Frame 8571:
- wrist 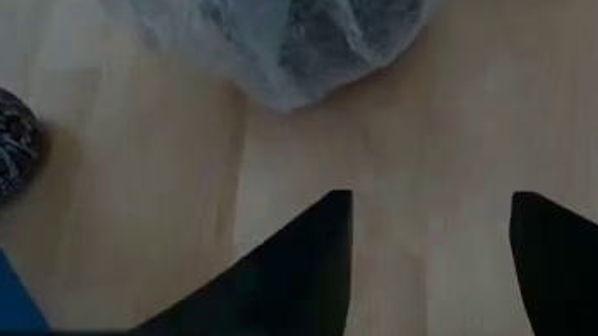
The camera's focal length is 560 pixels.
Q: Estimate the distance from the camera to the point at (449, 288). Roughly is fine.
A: ~9 inches
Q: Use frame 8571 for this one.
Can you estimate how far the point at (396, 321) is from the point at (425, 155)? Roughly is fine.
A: ~3 inches
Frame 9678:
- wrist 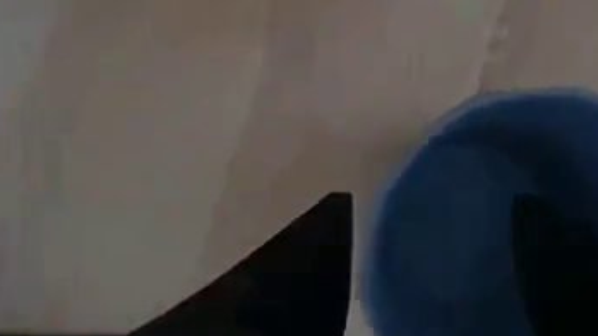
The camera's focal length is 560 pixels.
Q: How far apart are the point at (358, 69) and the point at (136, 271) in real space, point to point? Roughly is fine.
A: ~5 inches
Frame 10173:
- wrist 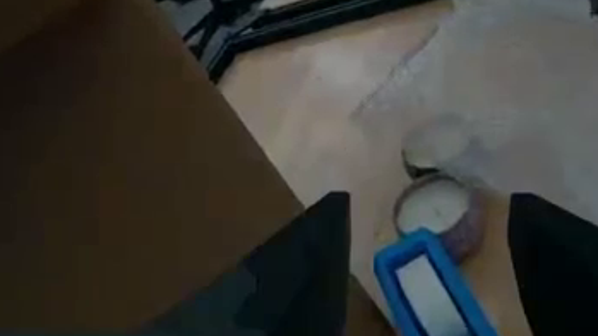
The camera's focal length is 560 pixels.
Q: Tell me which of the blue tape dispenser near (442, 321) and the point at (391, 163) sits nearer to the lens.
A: The blue tape dispenser near (442, 321)
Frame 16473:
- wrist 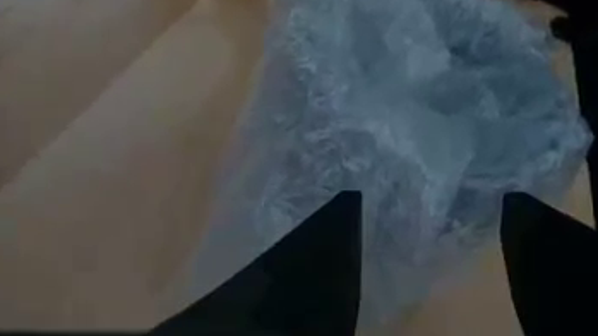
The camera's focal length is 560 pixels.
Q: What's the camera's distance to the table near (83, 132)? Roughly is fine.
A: ~10 inches
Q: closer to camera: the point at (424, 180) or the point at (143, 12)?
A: The point at (424, 180)
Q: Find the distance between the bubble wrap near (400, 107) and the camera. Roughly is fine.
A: ~6 inches
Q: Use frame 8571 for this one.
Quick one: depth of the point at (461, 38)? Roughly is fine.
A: ~10 inches
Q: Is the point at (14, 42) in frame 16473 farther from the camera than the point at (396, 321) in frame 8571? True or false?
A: True
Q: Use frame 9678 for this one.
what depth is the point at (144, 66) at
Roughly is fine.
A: ~9 inches
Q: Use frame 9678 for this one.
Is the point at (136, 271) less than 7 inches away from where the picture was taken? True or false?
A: False
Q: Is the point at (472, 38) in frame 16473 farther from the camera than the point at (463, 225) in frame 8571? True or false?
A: False
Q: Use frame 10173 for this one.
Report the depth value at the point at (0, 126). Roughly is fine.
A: ~9 inches
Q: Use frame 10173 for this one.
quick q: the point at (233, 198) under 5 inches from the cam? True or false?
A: False
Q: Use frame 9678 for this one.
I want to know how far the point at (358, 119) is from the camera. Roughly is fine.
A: ~9 inches
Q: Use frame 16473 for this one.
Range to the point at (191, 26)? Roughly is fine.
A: ~12 inches
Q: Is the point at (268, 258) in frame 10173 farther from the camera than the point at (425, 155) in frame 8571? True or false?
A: False
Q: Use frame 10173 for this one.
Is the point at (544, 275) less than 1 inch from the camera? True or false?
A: False
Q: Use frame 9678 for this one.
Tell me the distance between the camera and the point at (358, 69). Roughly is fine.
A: ~9 inches
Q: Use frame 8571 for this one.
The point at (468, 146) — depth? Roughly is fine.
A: ~10 inches
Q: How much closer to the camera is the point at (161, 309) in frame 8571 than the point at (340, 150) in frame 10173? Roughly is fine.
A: 11 inches
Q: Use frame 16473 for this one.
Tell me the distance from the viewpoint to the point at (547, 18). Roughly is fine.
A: ~17 inches
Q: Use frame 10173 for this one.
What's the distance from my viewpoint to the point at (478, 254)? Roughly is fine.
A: ~15 inches
